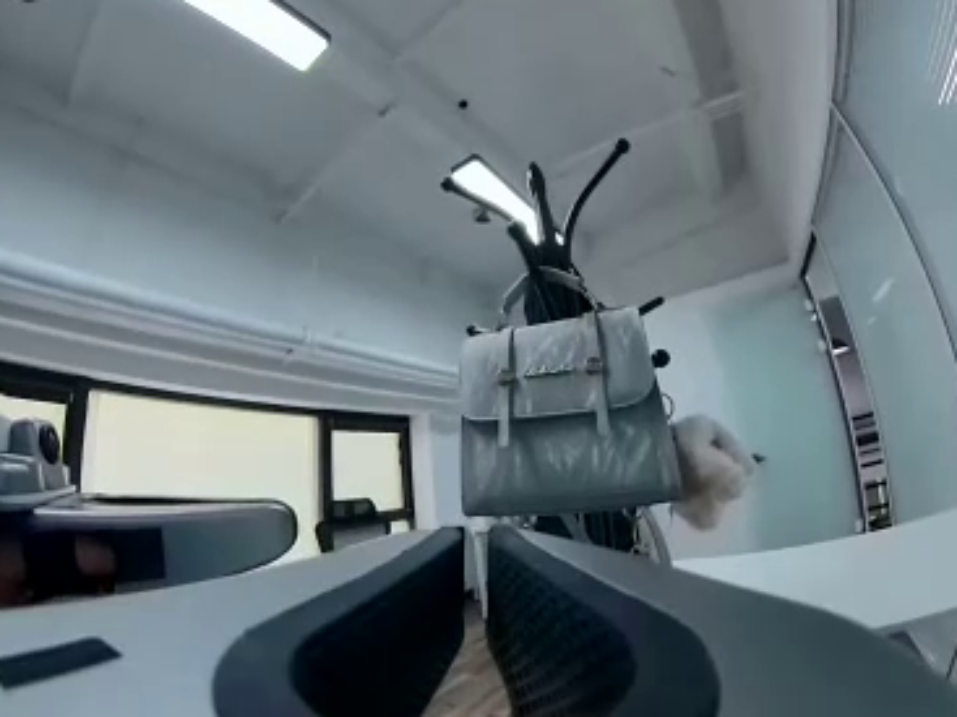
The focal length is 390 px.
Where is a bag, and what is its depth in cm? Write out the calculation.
Pixel: (561, 405)
Edges: (462, 425), (662, 405)
Apparent span = sqrt((662 - 462)^2 + (425 - 405)^2) = 201 px
Real span ≈ 18.5 cm
Distance = focal length * real span / apparent span = 390 * 18.5 / 201 = 35.9 cm
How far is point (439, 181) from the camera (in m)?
2.725
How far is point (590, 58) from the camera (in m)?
1.989
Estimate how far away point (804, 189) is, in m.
1.763
